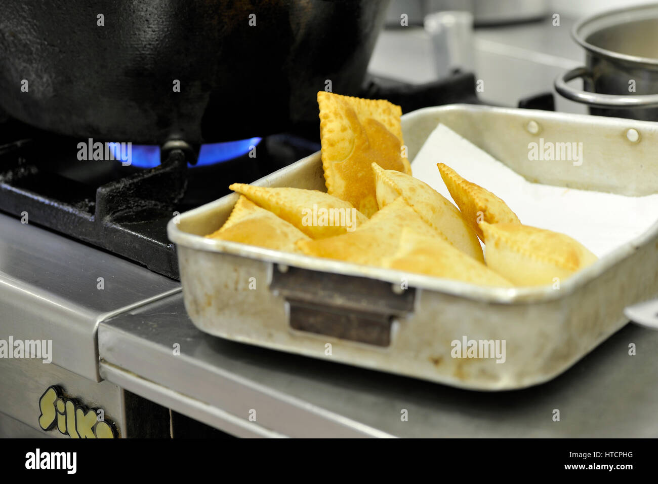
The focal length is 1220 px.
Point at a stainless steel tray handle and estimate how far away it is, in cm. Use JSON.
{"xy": [342, 304], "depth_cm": 83.1}
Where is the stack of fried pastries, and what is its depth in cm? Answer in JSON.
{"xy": [396, 213], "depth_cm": 91.0}
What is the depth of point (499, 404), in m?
0.856
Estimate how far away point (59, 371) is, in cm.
103.6
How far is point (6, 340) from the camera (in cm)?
104.9
